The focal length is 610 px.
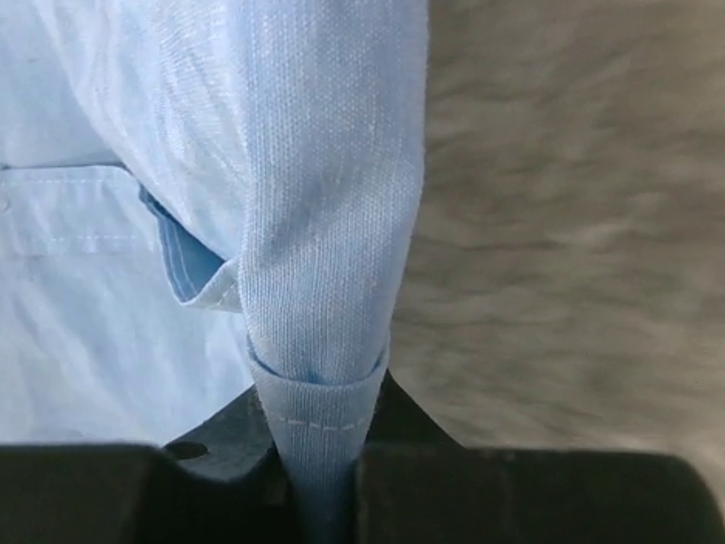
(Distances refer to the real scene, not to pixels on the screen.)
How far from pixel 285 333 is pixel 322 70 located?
0.032m

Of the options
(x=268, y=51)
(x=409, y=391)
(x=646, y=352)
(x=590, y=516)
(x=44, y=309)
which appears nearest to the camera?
(x=590, y=516)

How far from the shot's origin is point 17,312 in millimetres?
230

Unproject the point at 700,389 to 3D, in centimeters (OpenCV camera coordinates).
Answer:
(9.1, 3.2, 16.3)

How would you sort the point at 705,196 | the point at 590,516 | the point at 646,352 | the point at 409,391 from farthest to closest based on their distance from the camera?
the point at 409,391 > the point at 646,352 > the point at 705,196 > the point at 590,516

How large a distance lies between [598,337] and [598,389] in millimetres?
18

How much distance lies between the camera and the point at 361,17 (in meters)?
0.067

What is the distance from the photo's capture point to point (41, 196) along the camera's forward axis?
212 millimetres

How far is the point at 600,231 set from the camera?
155mm

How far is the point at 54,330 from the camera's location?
0.753 ft

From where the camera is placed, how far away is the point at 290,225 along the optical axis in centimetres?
7.2

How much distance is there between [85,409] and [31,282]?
0.178ft

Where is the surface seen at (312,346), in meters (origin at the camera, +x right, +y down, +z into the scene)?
(-0.006, 0.009, 0.076)

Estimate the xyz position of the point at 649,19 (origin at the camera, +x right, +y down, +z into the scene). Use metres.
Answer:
(0.062, -0.055, 0.130)

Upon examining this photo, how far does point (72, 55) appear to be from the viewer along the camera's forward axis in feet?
0.625

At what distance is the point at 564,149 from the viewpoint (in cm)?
14.9

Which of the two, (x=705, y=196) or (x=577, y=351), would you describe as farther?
(x=577, y=351)

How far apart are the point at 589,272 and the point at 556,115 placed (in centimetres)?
4.2

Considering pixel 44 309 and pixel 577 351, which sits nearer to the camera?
pixel 577 351

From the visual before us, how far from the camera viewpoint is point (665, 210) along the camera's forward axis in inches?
5.76

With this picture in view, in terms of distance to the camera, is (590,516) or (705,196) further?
(705,196)

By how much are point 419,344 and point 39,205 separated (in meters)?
0.142

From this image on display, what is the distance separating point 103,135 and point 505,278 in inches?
5.33
